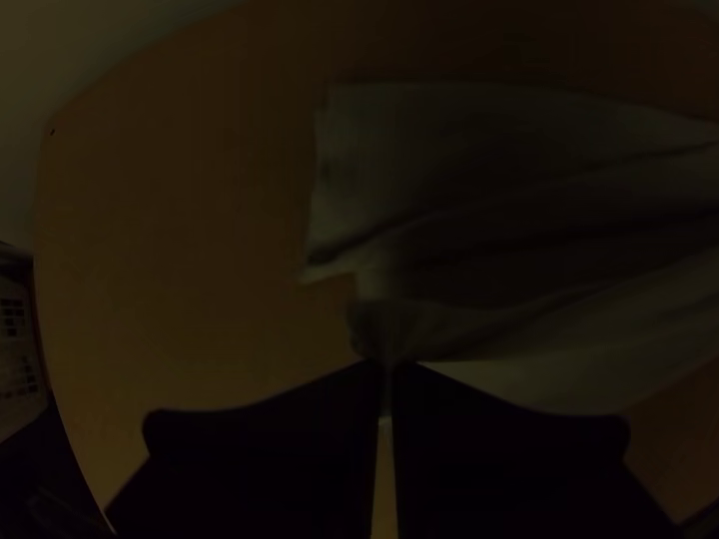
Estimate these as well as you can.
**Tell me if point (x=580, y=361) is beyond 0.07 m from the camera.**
yes

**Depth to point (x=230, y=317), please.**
about 19.3 cm

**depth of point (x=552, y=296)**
about 15.9 cm

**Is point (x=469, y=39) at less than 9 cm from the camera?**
no

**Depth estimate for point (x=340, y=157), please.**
about 19.5 cm

